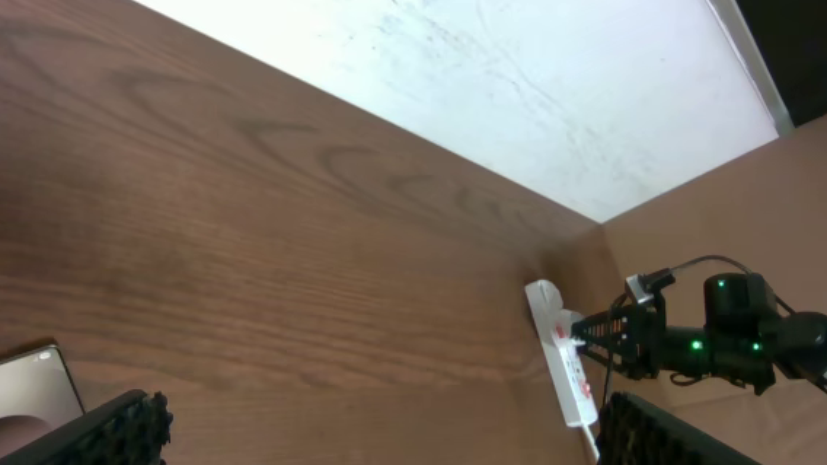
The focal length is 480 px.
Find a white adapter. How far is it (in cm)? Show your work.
Location: (552, 317)
Opposite edges: (545, 280), (590, 423)
Size in pixels = √((590 − 545)² + (423 − 280)²) = 150 px
Actual size ≈ 20.4 cm
Distance = focal length × actual size ÷ size in pixels = 480 × 20.4 ÷ 150 = 65.3 cm
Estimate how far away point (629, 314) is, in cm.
56.4
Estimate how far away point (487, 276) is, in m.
0.657
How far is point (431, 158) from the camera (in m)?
0.685
